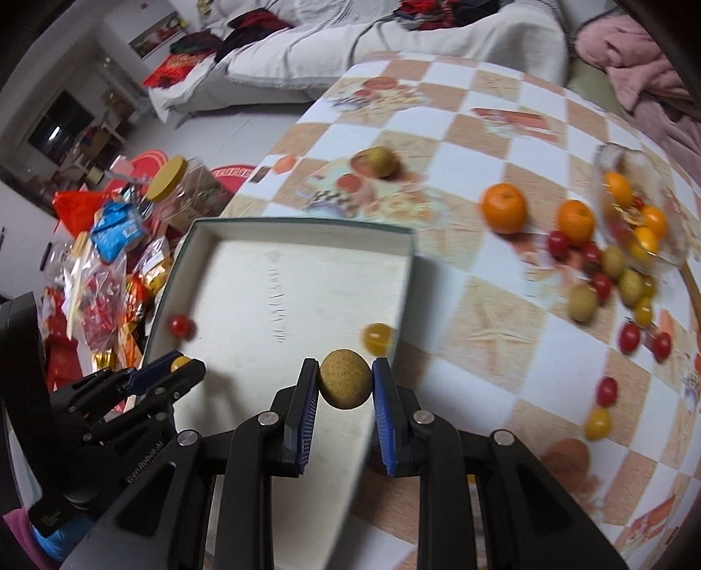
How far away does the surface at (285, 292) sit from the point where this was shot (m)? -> Close to 0.211m.
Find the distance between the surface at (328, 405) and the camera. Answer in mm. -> Roughly 175mm.
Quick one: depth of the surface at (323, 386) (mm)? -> Estimated at 107mm.
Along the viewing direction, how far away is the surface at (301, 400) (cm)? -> I'd estimate 8.3cm.
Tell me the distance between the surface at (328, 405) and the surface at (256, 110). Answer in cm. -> Looks like 187.1cm.
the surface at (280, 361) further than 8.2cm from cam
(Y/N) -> Y
